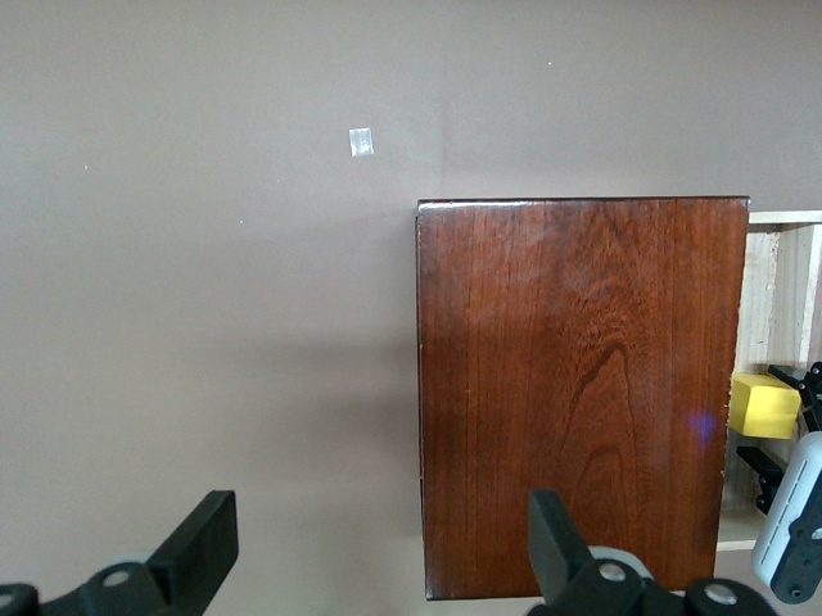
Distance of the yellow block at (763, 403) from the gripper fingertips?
43.9 centimeters.

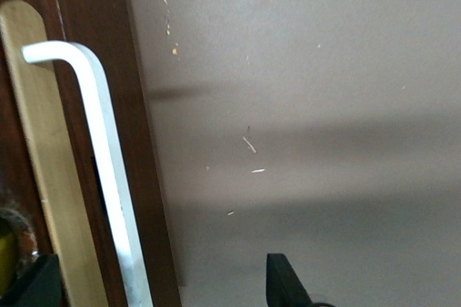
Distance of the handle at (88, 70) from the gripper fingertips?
9.4 centimeters.

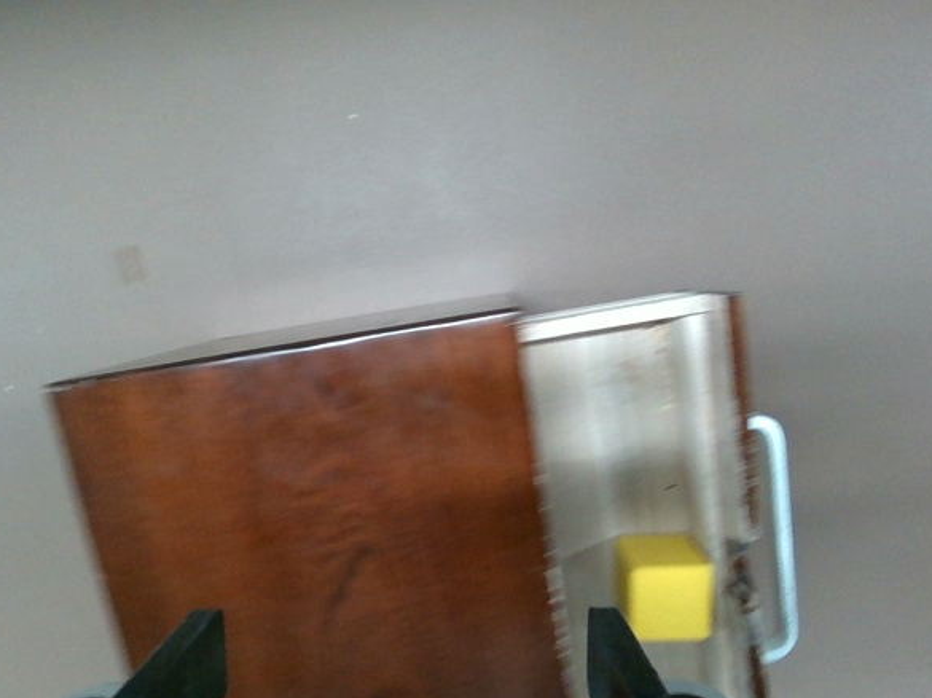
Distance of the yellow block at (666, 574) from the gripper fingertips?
25.6 centimeters.

